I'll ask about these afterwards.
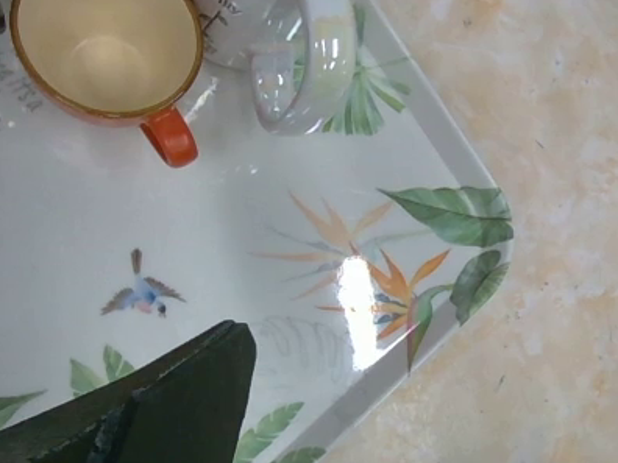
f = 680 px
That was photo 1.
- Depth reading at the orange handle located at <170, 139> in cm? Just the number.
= 27.6
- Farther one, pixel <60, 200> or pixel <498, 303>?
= pixel <498, 303>
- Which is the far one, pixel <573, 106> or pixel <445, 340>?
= pixel <573, 106>
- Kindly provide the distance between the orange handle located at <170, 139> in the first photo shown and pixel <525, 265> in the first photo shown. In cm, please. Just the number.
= 21.5
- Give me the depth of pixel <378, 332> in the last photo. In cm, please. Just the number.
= 34.7
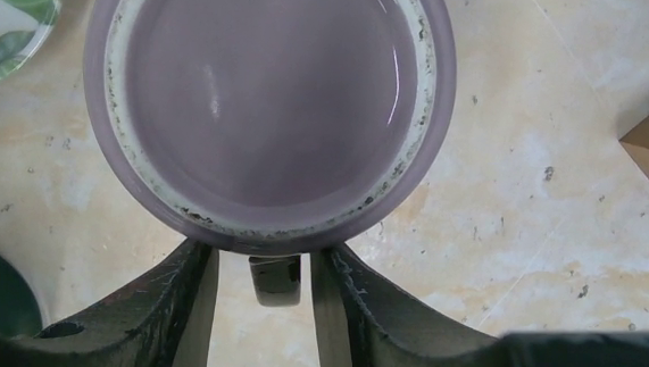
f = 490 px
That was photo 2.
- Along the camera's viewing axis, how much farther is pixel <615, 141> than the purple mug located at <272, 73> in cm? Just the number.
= 10.5
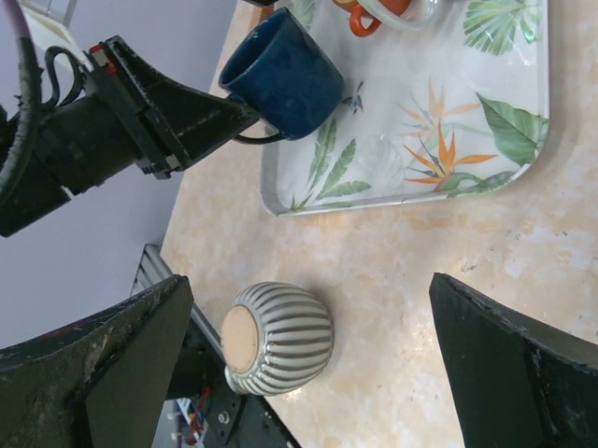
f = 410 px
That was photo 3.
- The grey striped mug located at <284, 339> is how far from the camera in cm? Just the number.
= 33.3
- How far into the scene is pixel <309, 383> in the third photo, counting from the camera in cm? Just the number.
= 39.0
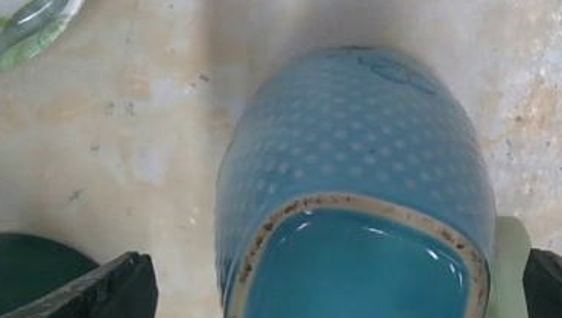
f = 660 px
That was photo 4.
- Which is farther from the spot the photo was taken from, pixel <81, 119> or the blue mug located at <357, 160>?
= pixel <81, 119>
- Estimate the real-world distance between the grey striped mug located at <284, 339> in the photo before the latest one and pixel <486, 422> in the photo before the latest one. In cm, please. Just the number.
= 24.6
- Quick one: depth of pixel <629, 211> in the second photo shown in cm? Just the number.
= 21.5
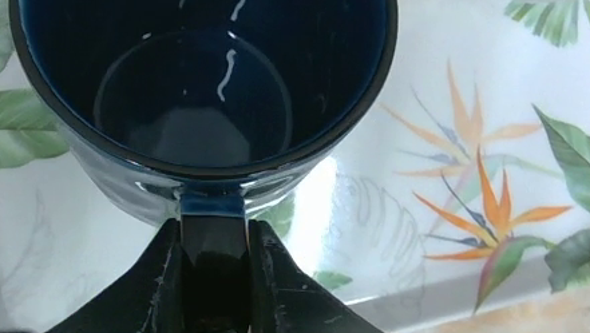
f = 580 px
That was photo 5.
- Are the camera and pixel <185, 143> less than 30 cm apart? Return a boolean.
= True
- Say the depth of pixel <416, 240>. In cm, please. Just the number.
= 26.6
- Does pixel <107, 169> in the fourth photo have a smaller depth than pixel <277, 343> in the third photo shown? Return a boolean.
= True
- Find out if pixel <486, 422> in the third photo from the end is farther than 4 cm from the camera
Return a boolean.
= True
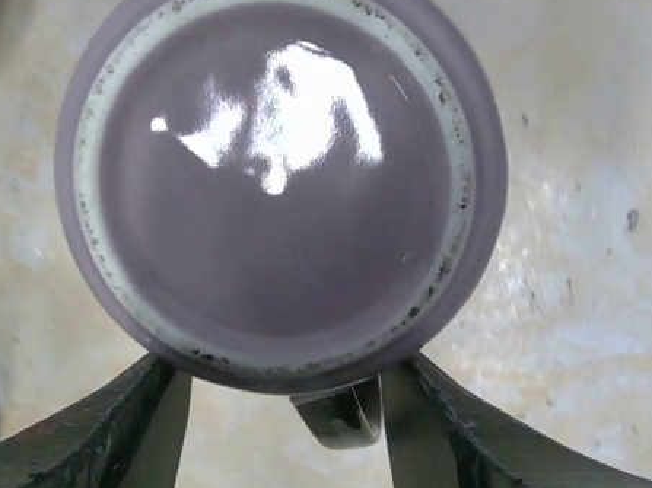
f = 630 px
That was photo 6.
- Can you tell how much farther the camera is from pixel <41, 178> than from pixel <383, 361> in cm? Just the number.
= 8.6
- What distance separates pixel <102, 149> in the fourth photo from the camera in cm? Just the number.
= 23.7
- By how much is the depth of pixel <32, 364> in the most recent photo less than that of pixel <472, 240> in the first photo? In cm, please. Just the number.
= 15.4
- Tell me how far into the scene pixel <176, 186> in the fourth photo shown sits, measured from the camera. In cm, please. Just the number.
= 23.8
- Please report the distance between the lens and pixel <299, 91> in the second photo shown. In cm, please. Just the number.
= 10.2
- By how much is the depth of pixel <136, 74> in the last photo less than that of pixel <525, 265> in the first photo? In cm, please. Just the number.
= 27.9
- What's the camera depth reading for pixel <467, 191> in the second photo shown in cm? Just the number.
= 20.6
